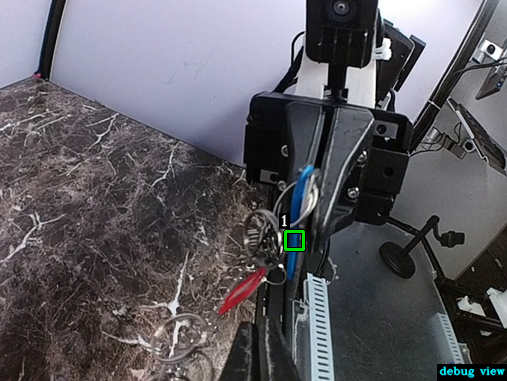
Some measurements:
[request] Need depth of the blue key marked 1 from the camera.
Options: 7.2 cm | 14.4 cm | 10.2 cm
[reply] 10.2 cm
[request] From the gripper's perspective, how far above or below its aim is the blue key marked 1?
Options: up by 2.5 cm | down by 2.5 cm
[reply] up by 2.5 cm
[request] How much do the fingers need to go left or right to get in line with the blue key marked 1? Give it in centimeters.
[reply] right by 1.2 cm
